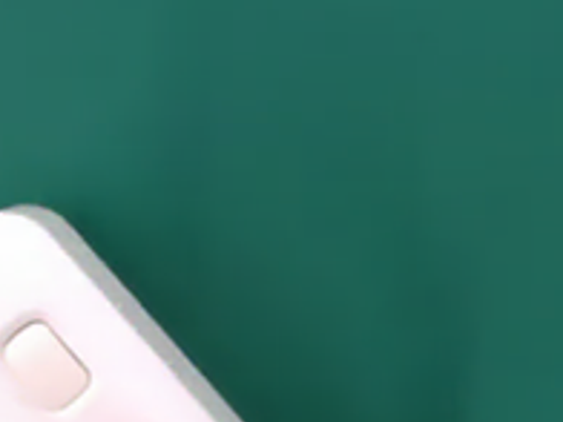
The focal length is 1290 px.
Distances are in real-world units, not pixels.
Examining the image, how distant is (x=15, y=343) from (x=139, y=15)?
0.255 feet

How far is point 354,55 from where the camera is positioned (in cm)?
29.7

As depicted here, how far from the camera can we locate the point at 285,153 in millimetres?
298

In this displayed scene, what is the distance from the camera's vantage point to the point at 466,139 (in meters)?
0.30

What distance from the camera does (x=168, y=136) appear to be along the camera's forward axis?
0.981 ft

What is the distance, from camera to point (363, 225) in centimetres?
29.8

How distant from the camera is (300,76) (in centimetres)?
29.7

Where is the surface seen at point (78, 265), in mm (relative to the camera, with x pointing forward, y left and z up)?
(278, 42, -11)

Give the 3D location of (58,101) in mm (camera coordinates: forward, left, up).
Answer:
(300, 50, 25)

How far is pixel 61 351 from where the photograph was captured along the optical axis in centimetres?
27.8

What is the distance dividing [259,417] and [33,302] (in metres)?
0.06

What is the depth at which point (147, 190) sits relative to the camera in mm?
300

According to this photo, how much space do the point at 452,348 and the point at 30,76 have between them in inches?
4.51

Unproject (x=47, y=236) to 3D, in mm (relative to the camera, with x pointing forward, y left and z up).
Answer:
(277, 48, -5)

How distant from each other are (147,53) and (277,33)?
30mm

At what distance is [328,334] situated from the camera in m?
0.30

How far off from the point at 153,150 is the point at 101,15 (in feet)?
0.11
